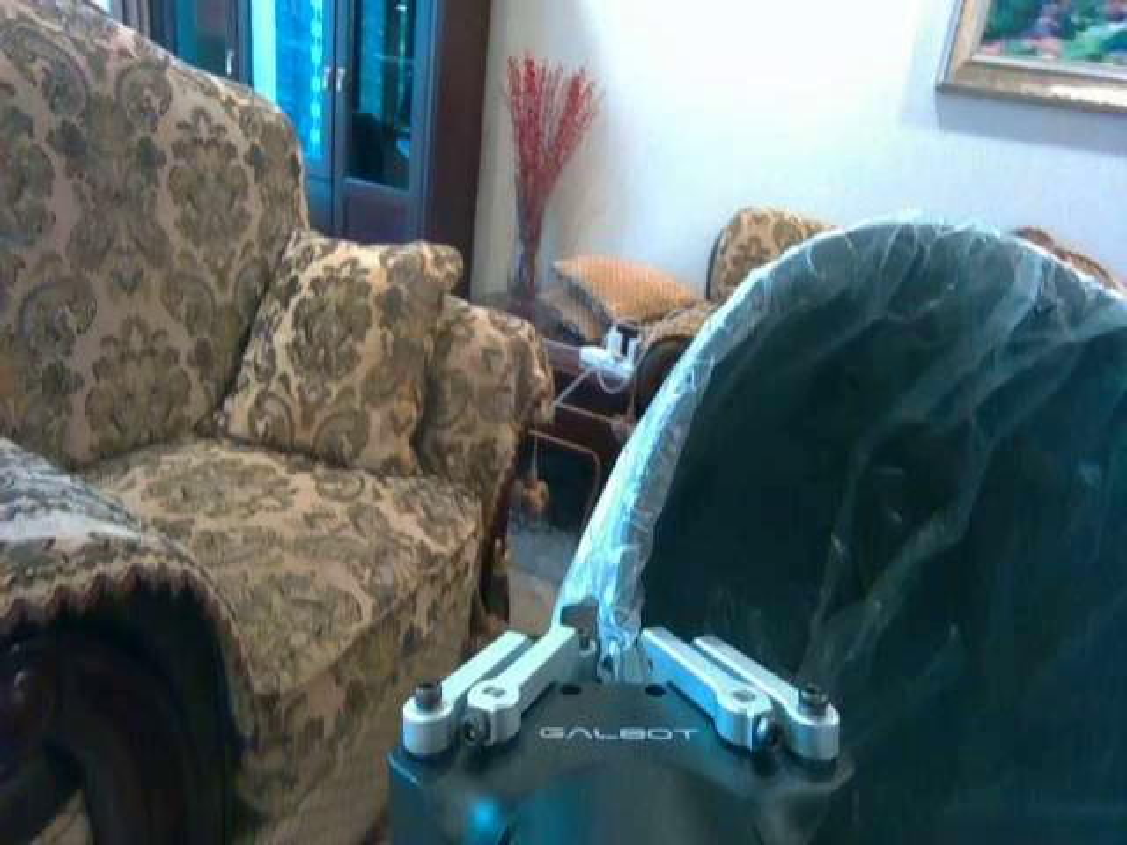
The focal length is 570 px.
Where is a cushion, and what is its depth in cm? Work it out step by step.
Pixel: (342, 335)
Endpoints: (254, 324), (426, 363)
Apparent size = sqrt((426 - 254)^2 + (363 - 324)^2) = 176 px
Actual size: about 37.4 cm
Distance from the camera = focal length * actual size / apparent size = 570 * 37.4 / 176 = 121.1 cm
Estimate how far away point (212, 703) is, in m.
0.556
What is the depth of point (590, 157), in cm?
244.4
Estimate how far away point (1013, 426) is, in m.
0.226
